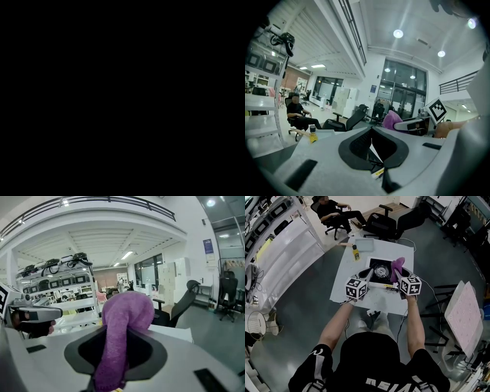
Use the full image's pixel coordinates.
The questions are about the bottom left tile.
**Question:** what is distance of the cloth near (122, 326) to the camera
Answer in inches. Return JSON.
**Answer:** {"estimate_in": 3.5}

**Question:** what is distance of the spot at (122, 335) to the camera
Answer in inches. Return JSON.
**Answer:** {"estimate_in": 3.3}

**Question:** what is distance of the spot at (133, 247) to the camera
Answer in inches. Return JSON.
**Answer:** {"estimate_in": 128.3}

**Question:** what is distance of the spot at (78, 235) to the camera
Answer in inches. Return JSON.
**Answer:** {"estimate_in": 61.6}

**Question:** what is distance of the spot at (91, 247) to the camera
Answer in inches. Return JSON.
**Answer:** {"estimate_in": 98.7}

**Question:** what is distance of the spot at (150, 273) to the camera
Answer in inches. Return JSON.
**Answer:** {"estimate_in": 185.1}

